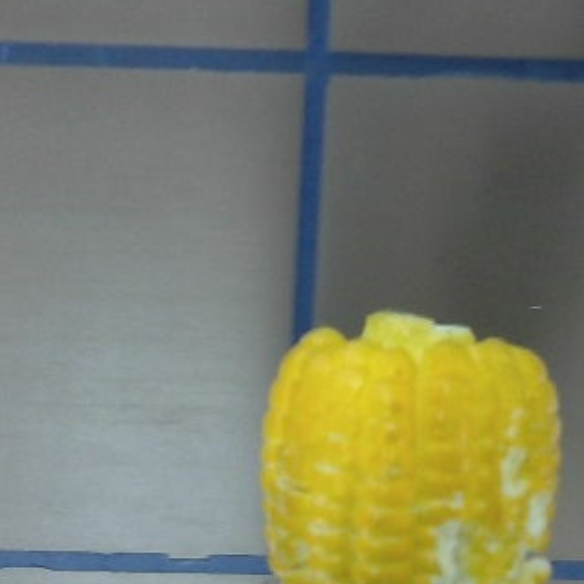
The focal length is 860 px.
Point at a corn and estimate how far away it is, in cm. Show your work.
Pixel: (408, 478)
Endpoints: (270, 556), (540, 556)
Apparent size = 540 - 270 = 270 px
True size ≈ 4.4 cm
Depth = focal length · true size / apparent size = 860 · 4.4 / 270 = 14.0 cm
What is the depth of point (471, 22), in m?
0.356
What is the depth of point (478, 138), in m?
0.367
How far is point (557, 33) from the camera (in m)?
0.357
